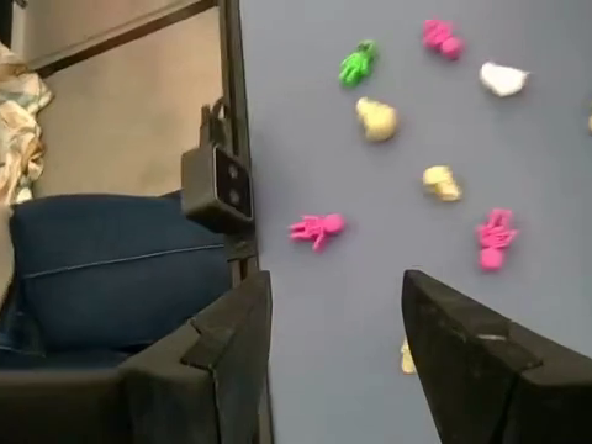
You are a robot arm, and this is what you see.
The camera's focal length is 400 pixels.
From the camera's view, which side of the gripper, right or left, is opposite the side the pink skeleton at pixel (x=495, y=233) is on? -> Left.
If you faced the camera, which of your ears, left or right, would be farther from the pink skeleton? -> Right.
